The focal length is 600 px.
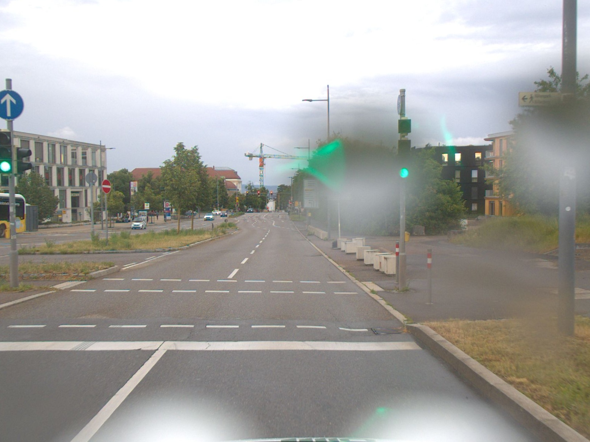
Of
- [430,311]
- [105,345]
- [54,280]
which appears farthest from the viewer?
[54,280]

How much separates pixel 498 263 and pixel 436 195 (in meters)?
27.8

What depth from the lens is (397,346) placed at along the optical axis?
7459mm

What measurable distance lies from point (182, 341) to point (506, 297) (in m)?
6.55

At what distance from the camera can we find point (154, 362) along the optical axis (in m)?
6.46

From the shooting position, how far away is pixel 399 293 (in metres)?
12.6

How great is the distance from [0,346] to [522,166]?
23.3m

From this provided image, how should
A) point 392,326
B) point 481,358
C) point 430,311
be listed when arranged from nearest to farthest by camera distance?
1. point 481,358
2. point 392,326
3. point 430,311

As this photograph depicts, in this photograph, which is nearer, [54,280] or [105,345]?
[105,345]

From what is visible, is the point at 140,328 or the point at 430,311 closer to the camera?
the point at 140,328

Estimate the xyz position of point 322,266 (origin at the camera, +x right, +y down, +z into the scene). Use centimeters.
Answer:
(91, 149, 2017)

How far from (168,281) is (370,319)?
21.6ft

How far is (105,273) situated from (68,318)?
6835 millimetres

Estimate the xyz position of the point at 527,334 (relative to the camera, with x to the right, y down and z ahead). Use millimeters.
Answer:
(2857, 1335, 7318)

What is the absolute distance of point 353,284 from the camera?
14521 mm

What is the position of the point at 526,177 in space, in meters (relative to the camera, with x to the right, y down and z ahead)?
(10.32, -1.85, 26.55)

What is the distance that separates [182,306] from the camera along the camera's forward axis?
1041 centimetres

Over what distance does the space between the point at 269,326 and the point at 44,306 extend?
418cm

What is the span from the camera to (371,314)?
990 centimetres

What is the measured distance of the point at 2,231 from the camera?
152ft

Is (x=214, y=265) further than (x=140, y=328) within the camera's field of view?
Yes

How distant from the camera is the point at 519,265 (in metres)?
18.0

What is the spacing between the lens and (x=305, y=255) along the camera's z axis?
26.7 m
